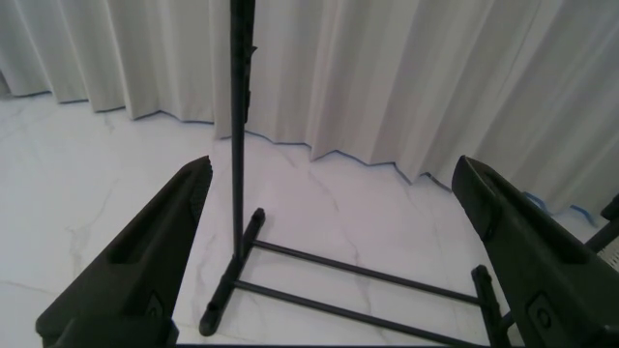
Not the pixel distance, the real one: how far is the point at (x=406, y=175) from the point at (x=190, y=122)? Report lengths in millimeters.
971mm
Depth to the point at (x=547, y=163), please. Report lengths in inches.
48.9in
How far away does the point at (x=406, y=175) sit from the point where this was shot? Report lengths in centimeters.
130.4cm
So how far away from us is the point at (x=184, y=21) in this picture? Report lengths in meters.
1.116m
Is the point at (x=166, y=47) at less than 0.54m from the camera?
nope
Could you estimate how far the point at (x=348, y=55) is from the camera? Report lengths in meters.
1.091m
